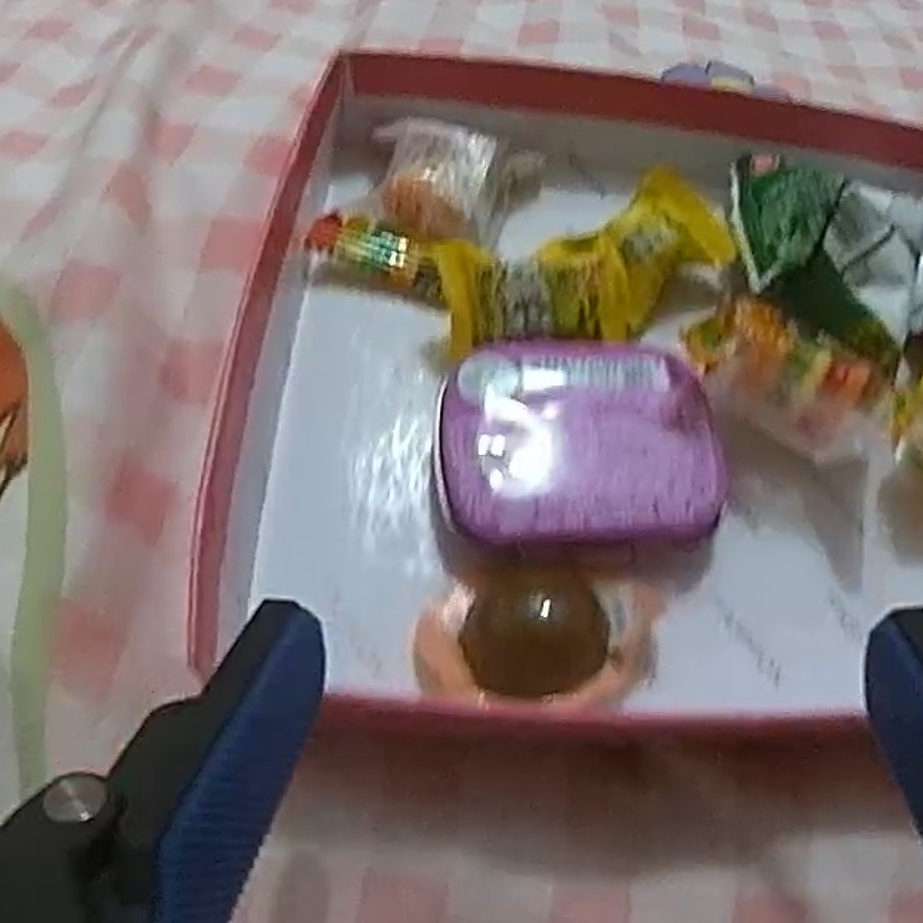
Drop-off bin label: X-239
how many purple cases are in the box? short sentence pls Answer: There is one purple case in the box.
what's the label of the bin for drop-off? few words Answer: Bin X-239
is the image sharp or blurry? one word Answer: Blurry
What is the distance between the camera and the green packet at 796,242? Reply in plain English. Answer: The green packet at 796,242 sits about 21.7cm away.
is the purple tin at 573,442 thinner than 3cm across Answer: No
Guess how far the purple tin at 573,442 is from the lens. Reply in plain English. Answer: About 18.1cm from the camera.
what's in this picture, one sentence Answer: A gripper is over a shallow red-edged box holding a shiny purple case, a round brown object and several colorful wrapped items, on a checkered cloth.
